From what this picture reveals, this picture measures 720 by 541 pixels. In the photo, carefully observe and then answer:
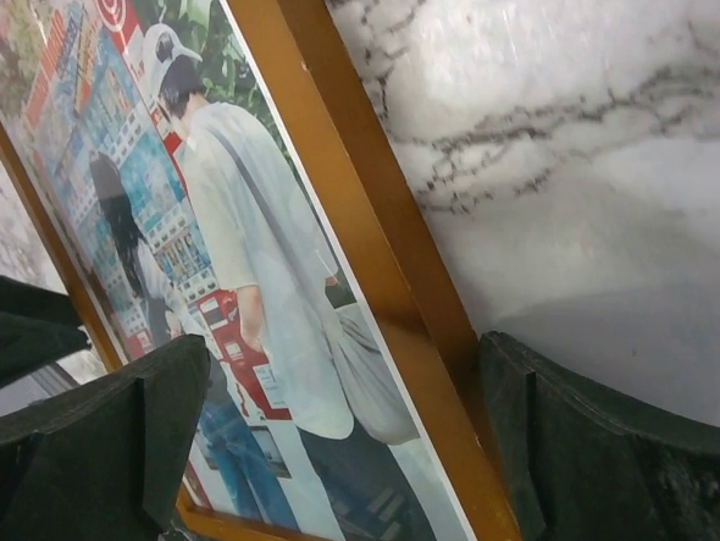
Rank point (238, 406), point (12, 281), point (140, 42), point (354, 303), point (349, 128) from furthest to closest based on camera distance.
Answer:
point (12, 281) → point (238, 406) → point (140, 42) → point (354, 303) → point (349, 128)

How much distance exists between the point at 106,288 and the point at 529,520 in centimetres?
32.0

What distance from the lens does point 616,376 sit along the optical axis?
0.420ft

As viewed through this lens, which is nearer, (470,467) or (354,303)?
(470,467)

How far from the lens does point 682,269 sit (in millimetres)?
109

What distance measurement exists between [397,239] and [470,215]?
0.02 metres

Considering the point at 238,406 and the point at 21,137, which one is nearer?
the point at 238,406

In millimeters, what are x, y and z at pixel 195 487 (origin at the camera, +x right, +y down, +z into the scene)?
(-124, 164, 356)

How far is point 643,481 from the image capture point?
6.2 centimetres

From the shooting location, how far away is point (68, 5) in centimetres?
24.5

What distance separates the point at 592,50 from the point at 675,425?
81mm

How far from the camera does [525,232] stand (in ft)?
0.43

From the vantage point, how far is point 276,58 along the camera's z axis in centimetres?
14.9

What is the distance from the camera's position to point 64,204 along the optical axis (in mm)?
338

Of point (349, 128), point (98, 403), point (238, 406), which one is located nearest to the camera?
point (98, 403)

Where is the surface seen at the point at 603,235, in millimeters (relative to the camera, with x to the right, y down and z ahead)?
(61, -9, 119)

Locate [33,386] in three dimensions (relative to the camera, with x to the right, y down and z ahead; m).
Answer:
(-0.501, 0.178, 0.724)

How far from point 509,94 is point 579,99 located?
0.02 metres

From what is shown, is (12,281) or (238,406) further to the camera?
(12,281)

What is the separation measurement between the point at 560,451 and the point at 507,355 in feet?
0.11

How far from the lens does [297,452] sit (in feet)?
0.78

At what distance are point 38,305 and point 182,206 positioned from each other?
23.0 centimetres

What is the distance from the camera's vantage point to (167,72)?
203mm
